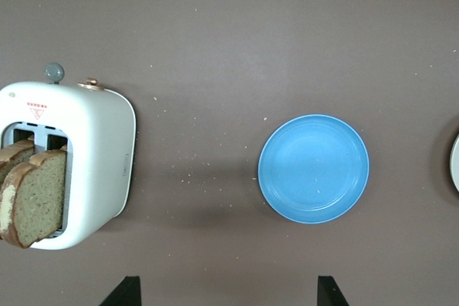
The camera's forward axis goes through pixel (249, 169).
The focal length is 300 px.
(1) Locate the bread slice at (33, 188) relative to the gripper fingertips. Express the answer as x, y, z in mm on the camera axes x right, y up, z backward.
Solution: (-240, 40, -179)
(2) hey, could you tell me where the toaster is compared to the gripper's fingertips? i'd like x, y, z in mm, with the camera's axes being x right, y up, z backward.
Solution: (-197, 128, -215)
